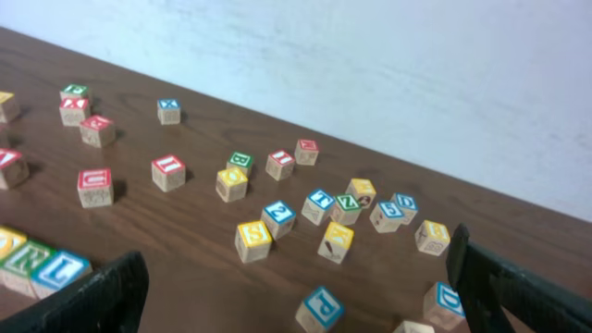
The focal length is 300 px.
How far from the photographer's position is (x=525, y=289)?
6.5 centimetres

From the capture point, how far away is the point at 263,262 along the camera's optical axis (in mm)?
336

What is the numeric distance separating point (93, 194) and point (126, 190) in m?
0.044

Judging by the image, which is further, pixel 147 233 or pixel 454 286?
pixel 147 233

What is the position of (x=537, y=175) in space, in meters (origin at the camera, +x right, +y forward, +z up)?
(0.451, 0.546, -0.019)

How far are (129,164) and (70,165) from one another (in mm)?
68

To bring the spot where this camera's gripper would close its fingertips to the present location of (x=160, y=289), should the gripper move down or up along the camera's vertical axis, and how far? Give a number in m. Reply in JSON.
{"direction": "down", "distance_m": 0.085}

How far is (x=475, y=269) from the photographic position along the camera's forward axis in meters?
0.080

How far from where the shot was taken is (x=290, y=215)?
0.358 m

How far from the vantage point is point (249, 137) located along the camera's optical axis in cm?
52.4

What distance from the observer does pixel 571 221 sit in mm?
559

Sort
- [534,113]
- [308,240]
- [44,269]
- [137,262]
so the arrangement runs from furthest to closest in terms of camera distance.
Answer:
[534,113]
[308,240]
[44,269]
[137,262]

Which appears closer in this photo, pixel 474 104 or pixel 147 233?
pixel 147 233

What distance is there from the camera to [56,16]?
0.596m

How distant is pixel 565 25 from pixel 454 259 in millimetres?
524

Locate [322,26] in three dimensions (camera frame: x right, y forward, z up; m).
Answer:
(0.049, 0.494, 0.229)

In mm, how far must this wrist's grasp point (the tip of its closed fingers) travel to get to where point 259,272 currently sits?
246

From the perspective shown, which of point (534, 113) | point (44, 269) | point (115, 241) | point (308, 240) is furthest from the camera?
point (534, 113)

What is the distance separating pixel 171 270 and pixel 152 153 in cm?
19.8

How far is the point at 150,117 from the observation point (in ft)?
1.639

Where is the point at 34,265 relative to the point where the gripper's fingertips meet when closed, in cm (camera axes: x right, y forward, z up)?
(-21.4, 15.1, -4.9)

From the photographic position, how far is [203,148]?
47.1cm

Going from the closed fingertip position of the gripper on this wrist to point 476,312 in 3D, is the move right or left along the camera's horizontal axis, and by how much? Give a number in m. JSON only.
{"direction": "right", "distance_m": 0.052}

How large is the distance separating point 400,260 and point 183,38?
52.8 cm

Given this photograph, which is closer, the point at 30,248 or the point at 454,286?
the point at 454,286

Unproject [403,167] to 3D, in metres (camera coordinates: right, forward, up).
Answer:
(0.211, 0.568, -0.006)

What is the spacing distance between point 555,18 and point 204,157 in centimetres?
54.1
